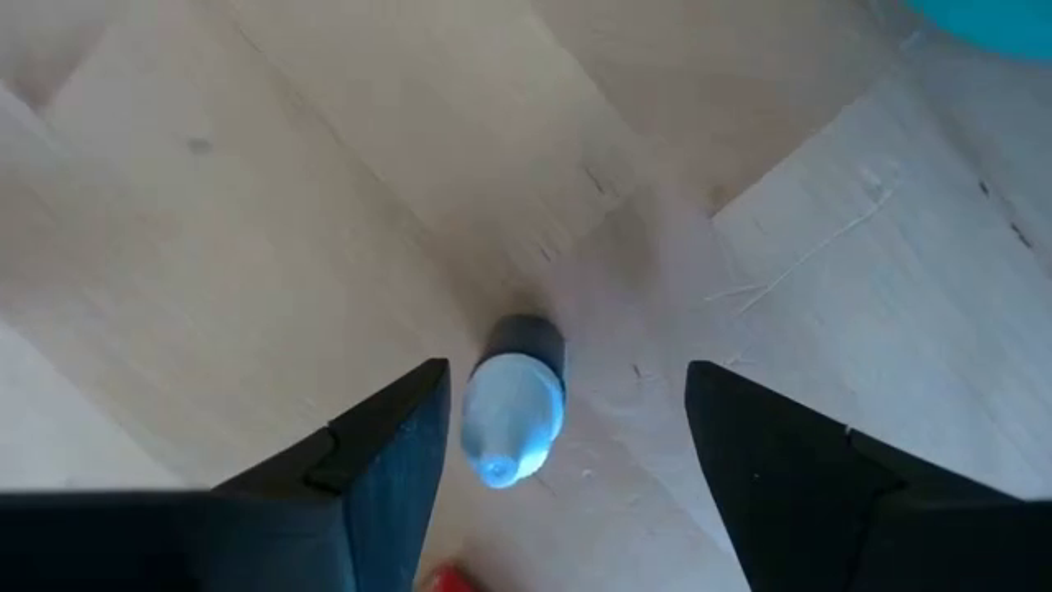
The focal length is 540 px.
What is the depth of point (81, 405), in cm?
13.5
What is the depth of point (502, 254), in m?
0.118
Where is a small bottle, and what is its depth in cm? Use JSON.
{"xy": [516, 387], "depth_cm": 9.0}
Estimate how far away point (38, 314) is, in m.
0.130
